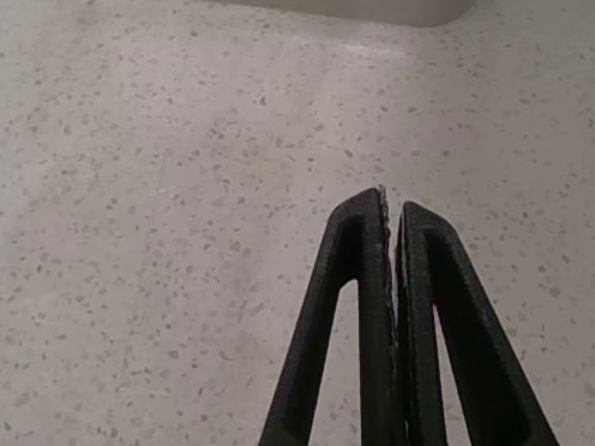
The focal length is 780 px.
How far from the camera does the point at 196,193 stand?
0.304 m

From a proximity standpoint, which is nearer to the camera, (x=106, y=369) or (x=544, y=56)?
(x=106, y=369)

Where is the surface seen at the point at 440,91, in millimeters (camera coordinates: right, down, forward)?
(60, -55, 328)

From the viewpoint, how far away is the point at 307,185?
306mm

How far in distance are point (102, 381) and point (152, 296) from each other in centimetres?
3.5

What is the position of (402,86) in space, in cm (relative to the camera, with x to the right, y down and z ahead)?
(4.4, -5.7, 33.0)

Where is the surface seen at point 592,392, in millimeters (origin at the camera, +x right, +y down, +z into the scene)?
(102, 59, 263)

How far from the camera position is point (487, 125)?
31.9 cm

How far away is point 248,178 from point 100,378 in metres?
0.095

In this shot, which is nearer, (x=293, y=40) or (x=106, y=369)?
(x=106, y=369)

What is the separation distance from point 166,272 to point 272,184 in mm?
55

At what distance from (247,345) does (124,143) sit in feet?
0.333

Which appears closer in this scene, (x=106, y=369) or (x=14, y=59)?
(x=106, y=369)

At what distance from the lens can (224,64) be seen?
1.106 ft

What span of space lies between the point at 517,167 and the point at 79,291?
0.176 metres

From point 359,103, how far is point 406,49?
1.42 inches

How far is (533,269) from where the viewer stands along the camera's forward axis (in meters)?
0.286

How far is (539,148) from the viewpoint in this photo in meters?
0.314

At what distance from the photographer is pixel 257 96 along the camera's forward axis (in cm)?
32.8

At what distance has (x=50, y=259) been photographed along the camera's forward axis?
11.47 inches

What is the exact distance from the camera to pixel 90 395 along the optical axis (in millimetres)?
267
